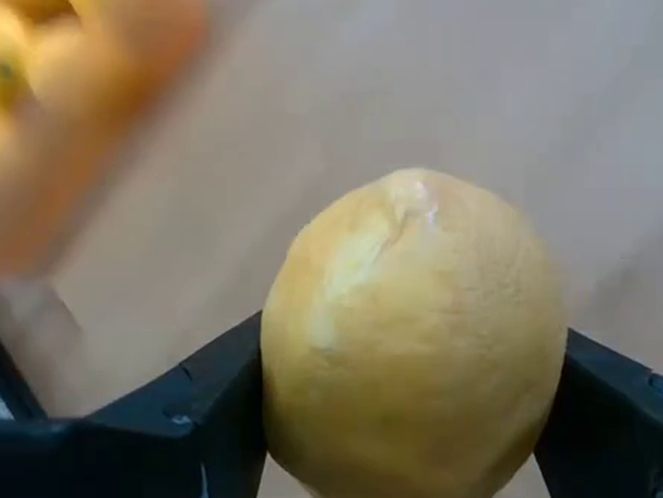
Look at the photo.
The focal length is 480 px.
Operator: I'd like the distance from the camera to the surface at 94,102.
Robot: It's roughly 27.5 centimetres from the lens.
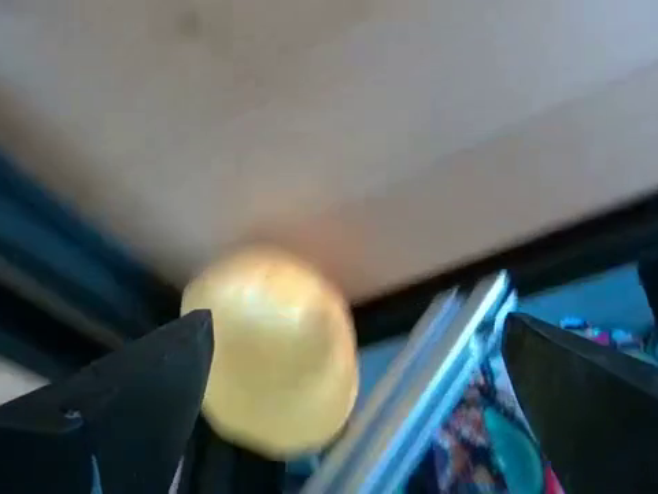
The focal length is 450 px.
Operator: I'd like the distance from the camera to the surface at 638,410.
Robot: It's roughly 6.6 centimetres from the lens.
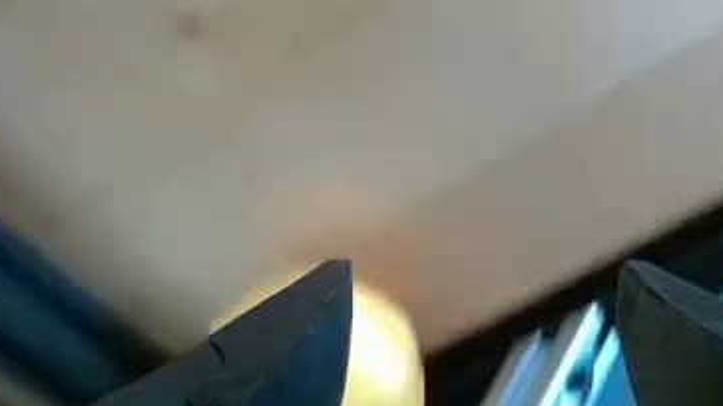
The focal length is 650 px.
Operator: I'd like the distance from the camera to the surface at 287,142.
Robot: It's roughly 15.6 centimetres from the lens.
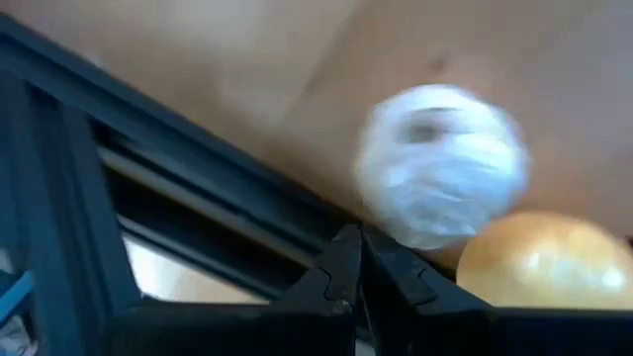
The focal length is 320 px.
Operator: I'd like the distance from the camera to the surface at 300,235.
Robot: It's roughly 13.2 centimetres from the lens.
